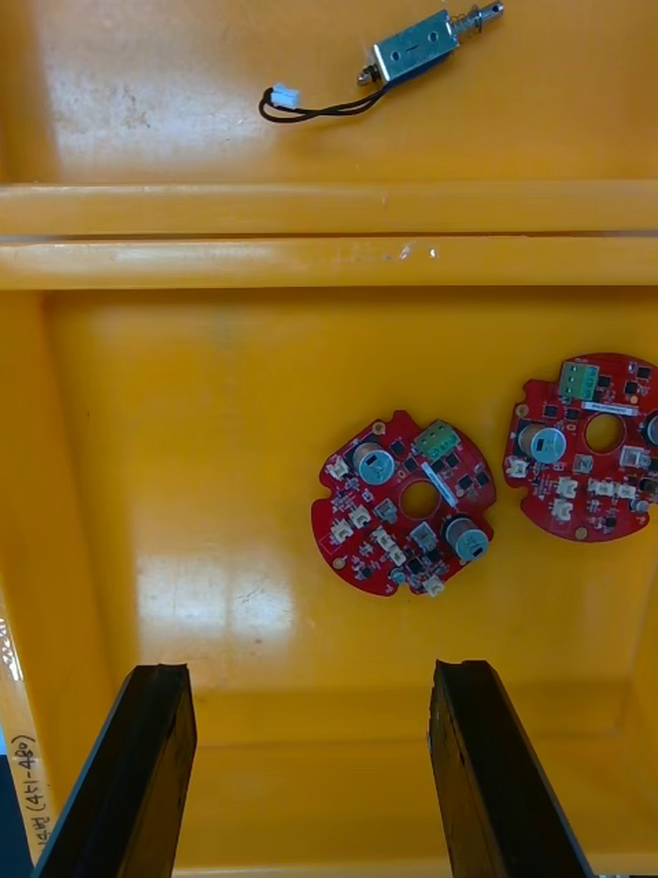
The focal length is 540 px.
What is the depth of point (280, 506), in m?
0.269
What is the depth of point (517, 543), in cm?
27.8
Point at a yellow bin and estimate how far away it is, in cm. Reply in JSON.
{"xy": [184, 321], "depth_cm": 23.9}
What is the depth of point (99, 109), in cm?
21.2
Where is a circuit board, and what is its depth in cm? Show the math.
Pixel: (363, 528)
Endpoints: (333, 569), (474, 446)
Size in pixels = sqrt((474 - 333)^2 + (569 - 446)^2) = 187 px
Real size: about 9.1 cm
Distance from the camera = focal length * real size / size in pixels = 540 * 9.1 / 187 = 26.3 cm
